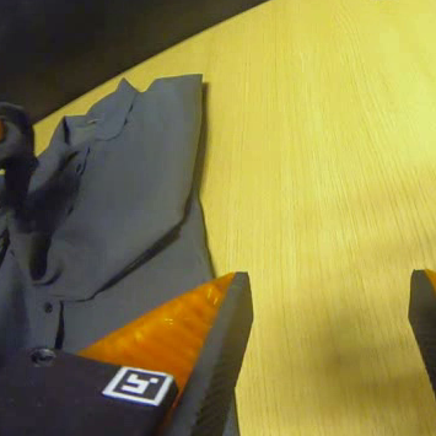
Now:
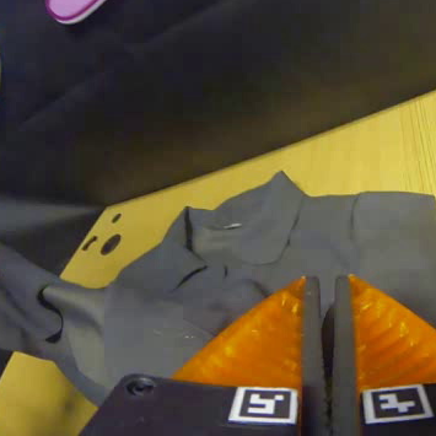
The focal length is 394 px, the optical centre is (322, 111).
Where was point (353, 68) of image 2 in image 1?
[167, 6]
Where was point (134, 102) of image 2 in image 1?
[29, 42]
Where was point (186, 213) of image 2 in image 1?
[64, 121]
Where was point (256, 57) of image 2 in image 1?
[103, 3]
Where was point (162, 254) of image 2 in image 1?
[51, 152]
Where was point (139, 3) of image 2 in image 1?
out of view
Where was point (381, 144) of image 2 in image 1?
[189, 56]
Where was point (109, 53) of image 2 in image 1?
[12, 9]
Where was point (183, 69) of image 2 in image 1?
[59, 15]
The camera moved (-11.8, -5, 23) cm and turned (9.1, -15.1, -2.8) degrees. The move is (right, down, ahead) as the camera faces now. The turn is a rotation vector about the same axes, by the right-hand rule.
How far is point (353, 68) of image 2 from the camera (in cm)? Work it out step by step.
Match in image 1: (167, 6)
Lens distortion: too large to triangulate
Estimated depth ~ 44.8 cm
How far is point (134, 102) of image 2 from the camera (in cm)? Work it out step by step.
Match in image 1: (29, 42)
Lens distortion: too large to triangulate
Estimated depth ~ 47.4 cm
